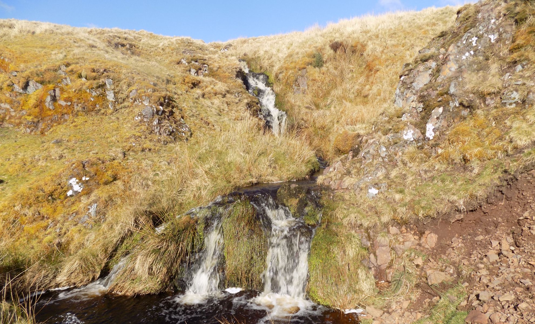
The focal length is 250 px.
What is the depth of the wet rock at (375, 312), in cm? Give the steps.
Opposite edges: (365, 308), (382, 314)
Actual size ≈ 31.7 cm
Apparent size = √((382 - 365)² + (314 - 308)²) = 18 px
Depth = focal length × actual size / apparent size = 250 × 31.7 / 18 = 440.3 cm
